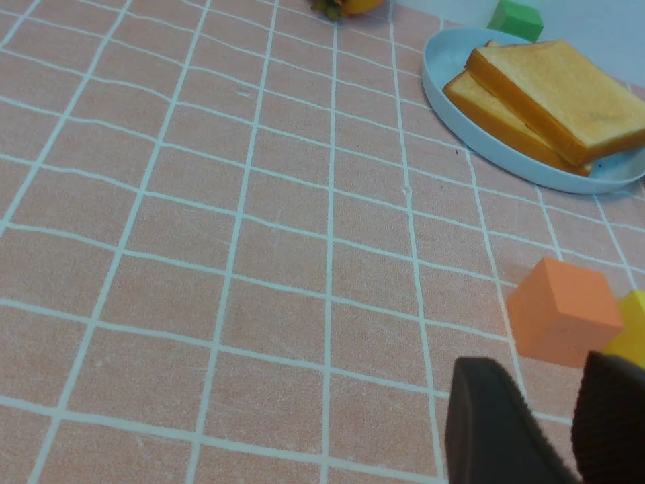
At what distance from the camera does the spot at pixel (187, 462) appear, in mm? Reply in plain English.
The spot at pixel (187, 462) sits 227mm from the camera.

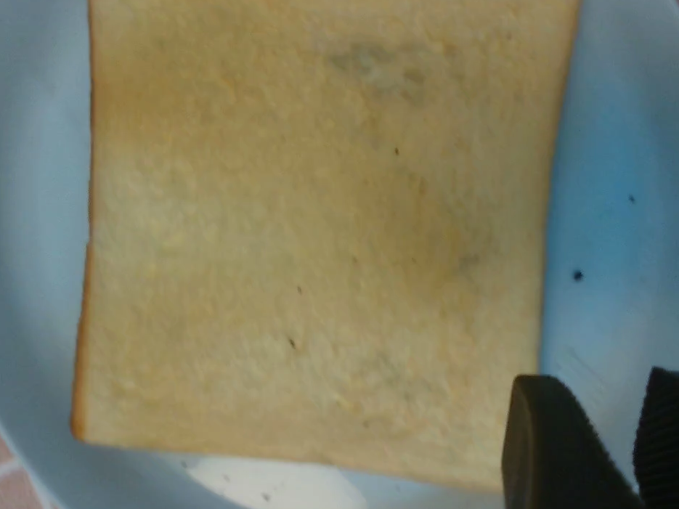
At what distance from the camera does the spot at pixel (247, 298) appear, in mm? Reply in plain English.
The spot at pixel (247, 298) sits 165mm from the camera.

